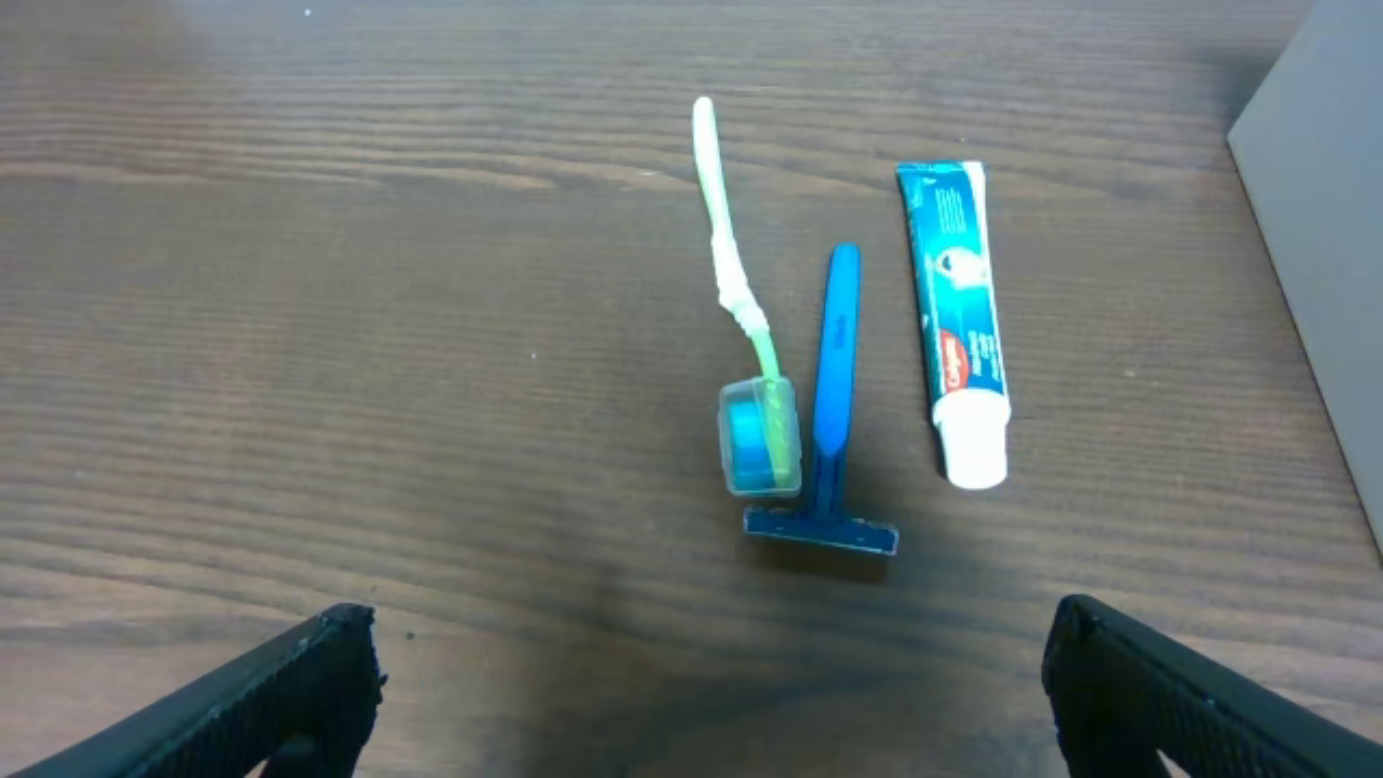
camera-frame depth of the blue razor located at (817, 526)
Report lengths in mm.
Maybe 195 mm.
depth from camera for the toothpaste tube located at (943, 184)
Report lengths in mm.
Depth: 255 mm.
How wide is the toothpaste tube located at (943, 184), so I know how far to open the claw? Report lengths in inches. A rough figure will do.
The toothpaste tube located at (943, 184): about 1 in.
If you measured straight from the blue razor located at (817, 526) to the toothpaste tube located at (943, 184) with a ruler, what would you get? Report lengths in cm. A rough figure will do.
Around 14 cm, point to point.
